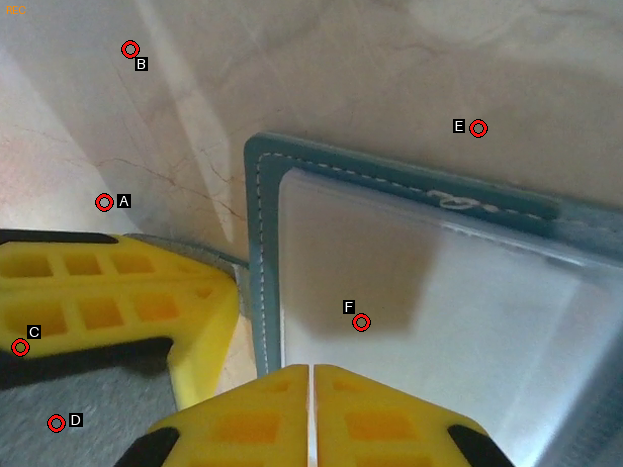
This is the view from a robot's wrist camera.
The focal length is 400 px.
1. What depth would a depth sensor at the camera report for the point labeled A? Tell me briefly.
Roughly 14.1cm from the viewpoint.
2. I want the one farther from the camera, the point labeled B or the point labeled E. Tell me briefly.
Farther: the point labeled B
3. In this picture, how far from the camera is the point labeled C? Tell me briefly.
Depth: 6.8cm.
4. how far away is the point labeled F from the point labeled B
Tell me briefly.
Straight line: 8.7cm.
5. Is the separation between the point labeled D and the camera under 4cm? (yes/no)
No
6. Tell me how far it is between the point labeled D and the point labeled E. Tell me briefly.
~8.8cm
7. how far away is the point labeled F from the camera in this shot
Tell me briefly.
It's roughly 8.8cm from the lens.
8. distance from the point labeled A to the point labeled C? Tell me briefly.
That's roughly 8.3cm.
